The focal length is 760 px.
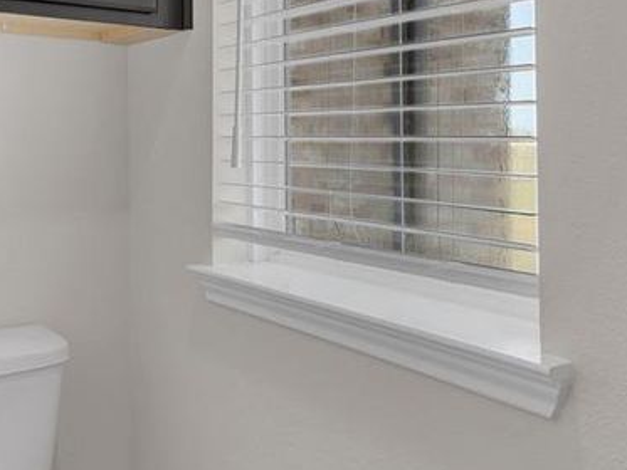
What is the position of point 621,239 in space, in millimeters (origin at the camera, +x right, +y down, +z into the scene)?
(328, 1, 866)

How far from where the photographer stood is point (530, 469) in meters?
0.98

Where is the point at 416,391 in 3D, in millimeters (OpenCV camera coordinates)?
(138, 215, 1111)

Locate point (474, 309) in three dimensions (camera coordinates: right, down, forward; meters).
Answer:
(0.23, 0.10, 1.15)

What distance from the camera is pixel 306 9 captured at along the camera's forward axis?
4.28 feet

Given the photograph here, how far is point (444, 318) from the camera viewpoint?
3.64ft

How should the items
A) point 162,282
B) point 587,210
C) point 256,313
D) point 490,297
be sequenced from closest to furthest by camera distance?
point 587,210 → point 490,297 → point 256,313 → point 162,282

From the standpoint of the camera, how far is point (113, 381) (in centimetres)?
186

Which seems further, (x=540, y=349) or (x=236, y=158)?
(x=236, y=158)

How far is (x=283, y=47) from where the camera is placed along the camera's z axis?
1.44 m

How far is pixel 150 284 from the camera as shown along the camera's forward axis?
5.77 ft

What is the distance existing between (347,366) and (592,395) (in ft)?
1.33

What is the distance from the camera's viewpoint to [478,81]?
3.69 feet

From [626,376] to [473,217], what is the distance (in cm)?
35

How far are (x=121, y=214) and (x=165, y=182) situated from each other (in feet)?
0.69

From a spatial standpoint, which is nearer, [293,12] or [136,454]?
[293,12]

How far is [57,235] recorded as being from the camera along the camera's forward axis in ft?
5.69

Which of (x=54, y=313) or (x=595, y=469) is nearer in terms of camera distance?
(x=595, y=469)

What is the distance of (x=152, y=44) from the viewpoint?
170 cm

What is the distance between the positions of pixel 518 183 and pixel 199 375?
0.82 meters

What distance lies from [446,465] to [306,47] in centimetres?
76

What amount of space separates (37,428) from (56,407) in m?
0.06

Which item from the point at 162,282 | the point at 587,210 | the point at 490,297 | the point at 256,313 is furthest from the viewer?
the point at 162,282
